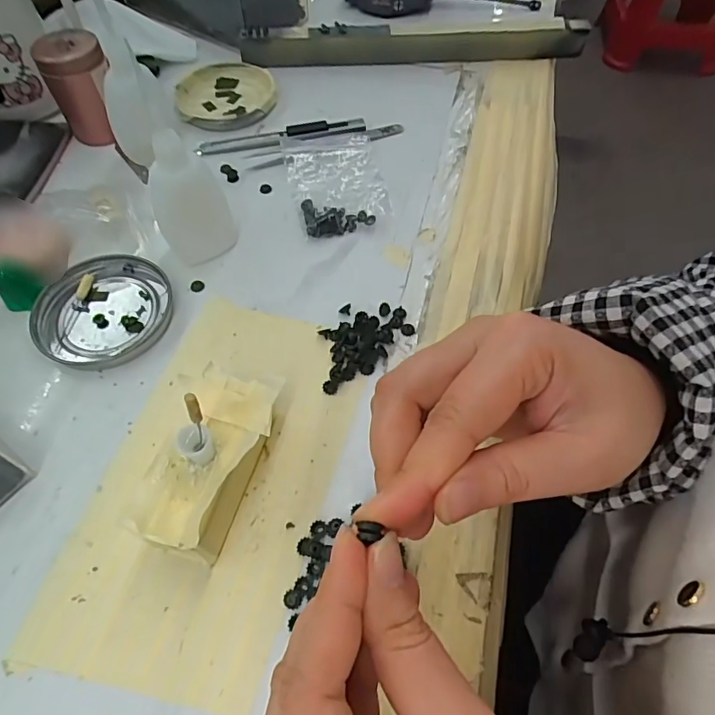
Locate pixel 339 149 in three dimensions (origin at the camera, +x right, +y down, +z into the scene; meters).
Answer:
(-0.014, -0.155, 0.375)

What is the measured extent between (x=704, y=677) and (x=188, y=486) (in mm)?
202

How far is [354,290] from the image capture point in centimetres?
31.0

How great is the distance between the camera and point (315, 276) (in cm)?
32.1

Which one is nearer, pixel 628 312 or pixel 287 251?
pixel 628 312

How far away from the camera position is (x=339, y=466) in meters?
0.26

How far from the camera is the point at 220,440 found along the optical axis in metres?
0.23

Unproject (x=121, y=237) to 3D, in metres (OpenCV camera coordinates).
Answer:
(-0.159, -0.081, 0.339)

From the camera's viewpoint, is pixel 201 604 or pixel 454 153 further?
pixel 454 153

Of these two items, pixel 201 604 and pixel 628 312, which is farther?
pixel 201 604

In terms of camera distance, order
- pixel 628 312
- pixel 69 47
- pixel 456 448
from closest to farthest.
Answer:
1. pixel 456 448
2. pixel 628 312
3. pixel 69 47

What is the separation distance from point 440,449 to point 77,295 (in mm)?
259

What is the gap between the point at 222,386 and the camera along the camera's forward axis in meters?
0.24

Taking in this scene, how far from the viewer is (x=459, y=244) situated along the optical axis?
32.6cm

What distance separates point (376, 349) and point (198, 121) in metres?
0.25

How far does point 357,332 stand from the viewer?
29.2 cm

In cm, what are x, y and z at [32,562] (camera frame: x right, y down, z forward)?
(-15.1, 9.5, 23.4)

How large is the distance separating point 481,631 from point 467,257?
21.0 cm

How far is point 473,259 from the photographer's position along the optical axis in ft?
1.05

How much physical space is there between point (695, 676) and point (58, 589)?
0.26 meters

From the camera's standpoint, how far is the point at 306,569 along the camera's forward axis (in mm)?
229

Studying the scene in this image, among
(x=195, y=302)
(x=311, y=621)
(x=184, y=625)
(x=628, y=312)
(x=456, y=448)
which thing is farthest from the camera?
(x=195, y=302)

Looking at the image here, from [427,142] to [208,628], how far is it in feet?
1.15
